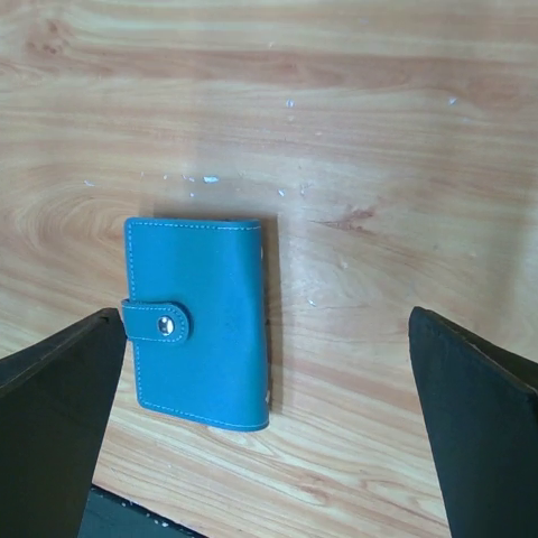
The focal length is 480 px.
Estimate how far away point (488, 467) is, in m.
0.10
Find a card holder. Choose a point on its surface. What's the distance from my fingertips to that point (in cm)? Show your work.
Where the fingertips would meet: at (245, 324), depth: about 14.9 cm
Card holder: at (192, 307), depth: about 23.7 cm
Forward = object depth - fingertip depth = 23.7 - 14.9 = 8.8 cm
Right of the fingertips: about -3.0 cm
Down from the fingertips: about 0.2 cm
Straight-line distance = sqrt(forward^2 + right^2 + down^2) = sqrt(8.8^2 + (-3.0)^2 + 0.2^2) = 9.3 cm
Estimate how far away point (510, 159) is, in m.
0.19
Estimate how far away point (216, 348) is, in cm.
23.6
